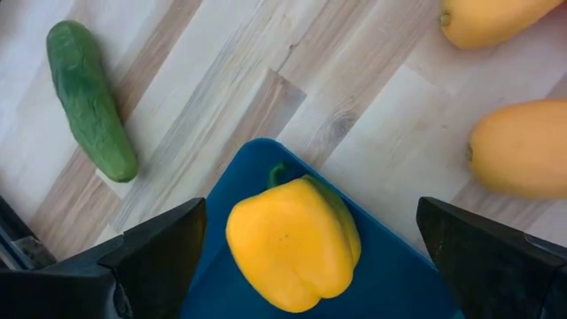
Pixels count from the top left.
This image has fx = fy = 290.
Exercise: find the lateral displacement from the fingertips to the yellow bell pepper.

0.6 centimeters to the left

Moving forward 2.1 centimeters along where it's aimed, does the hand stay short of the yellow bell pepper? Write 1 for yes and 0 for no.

1

